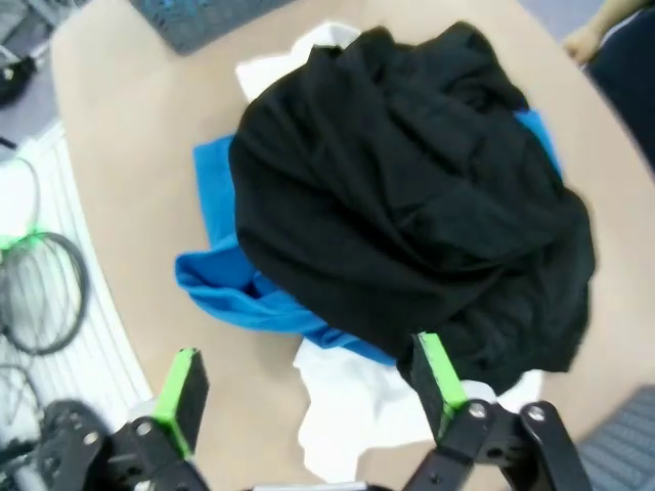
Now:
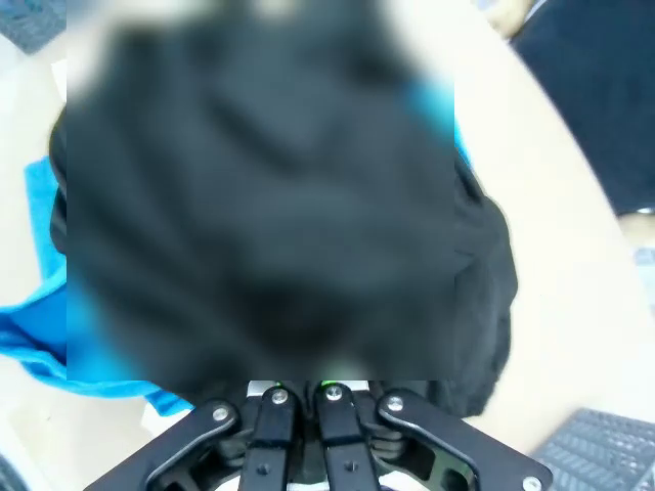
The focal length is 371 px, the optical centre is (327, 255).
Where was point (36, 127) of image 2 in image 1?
[195, 116]
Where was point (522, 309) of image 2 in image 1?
[600, 287]
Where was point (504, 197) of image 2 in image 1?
[585, 196]
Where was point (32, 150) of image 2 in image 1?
[192, 135]
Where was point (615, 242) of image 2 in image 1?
out of view
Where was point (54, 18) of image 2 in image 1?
[207, 25]
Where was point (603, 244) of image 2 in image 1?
out of view
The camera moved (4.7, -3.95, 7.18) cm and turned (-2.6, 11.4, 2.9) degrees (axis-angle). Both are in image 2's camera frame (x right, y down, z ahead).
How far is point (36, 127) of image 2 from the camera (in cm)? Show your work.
Match in image 1: (195, 116)
Lens distortion: too large to triangulate
Depth ≈ 24.6 cm
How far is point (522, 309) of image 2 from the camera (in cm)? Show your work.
Match in image 1: (600, 287)
Lens distortion: too large to triangulate
Depth ≈ 27.7 cm
